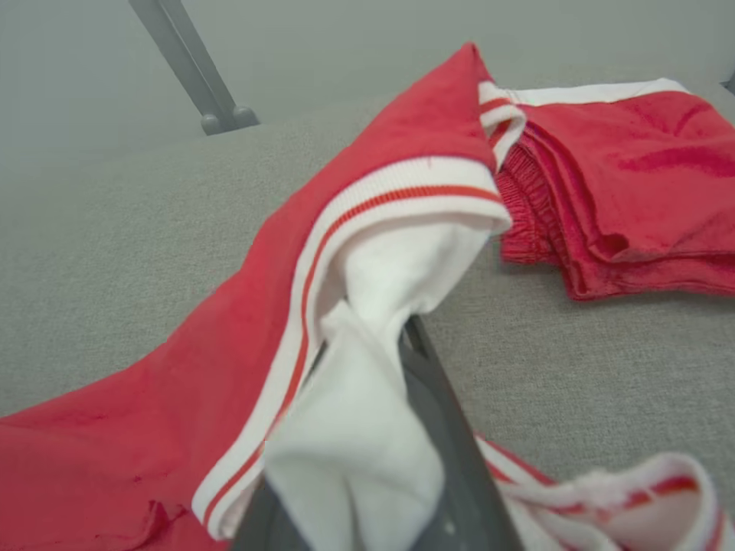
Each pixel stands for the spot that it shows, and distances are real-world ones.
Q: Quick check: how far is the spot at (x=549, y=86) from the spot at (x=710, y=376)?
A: My estimate is 0.271 meters.
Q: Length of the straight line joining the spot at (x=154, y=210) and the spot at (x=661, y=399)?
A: My estimate is 0.383 meters.
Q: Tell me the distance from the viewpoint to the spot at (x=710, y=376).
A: 0.173 meters or so.
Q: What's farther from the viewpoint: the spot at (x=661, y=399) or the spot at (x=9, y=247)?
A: The spot at (x=9, y=247) is further away.
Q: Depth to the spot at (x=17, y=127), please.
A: Maybe 0.712 meters.
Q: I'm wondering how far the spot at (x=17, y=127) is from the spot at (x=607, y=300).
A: Straight line: 1.028 meters.
